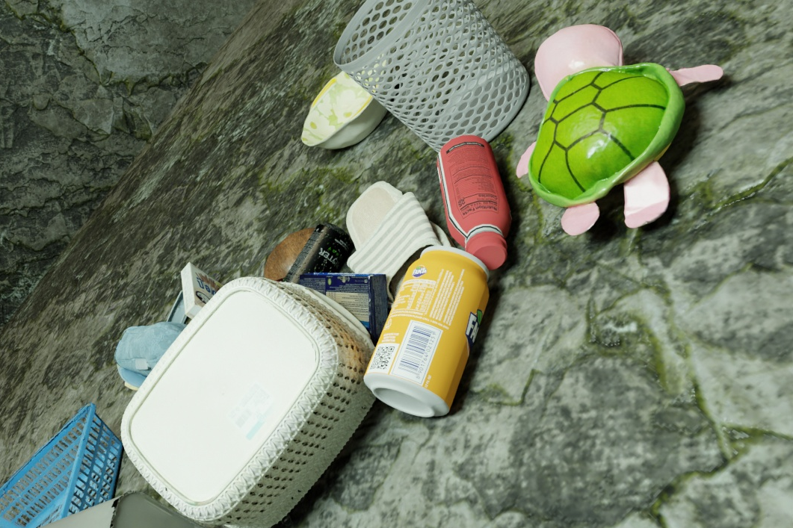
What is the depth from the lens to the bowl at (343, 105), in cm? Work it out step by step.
Edge pixels: (358, 83), (305, 144)
True size parallel to the image plane ≈ 13.1 cm
Apparent size = √((358 - 305)² + (144 - 83)²) = 81 px
Focal length ≈ 690 px
Distance = focal length × true size / apparent size = 690 × 13.1 / 81 = 111.6 cm
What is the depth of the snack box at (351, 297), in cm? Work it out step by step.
Edge pixels: (300, 275), (379, 336)
True size parallel to the image plane ≈ 11.3 cm
Apparent size = √((379 - 300)² + (336 - 275)²) = 100 px
Distance = focal length × true size / apparent size = 690 × 11.3 / 100 = 78.0 cm
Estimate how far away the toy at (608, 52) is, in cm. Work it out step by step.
Edge pixels: (622, 47), (561, 224)
True size parallel to the image plane ≈ 16.5 cm
Apparent size = √((622 - 561)² + (224 - 47)²) = 187 px
Distance = focal length × true size / apparent size = 690 × 16.5 / 187 = 60.9 cm
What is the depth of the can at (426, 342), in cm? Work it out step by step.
Edge pixels: (458, 248), (399, 411)
True size parallel to the image plane ≈ 15.6 cm
Apparent size = √((458 - 399)² + (411 - 248)²) = 173 px
Distance = focal length × true size / apparent size = 690 × 15.6 / 173 = 62.2 cm
